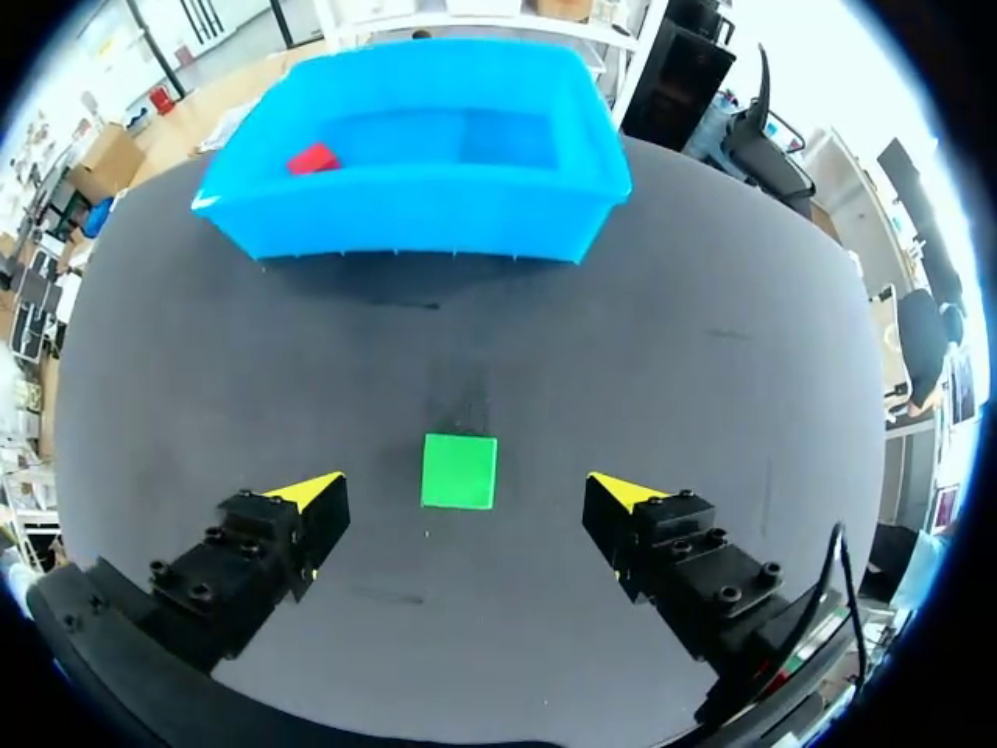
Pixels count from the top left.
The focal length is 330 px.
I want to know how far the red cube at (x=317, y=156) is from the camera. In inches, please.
Around 6.5 in.
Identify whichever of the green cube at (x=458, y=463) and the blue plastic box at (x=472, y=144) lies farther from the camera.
The blue plastic box.
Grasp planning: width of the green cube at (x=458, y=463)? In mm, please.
Around 28 mm.
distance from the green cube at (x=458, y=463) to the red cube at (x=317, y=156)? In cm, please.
Around 20.3 cm.
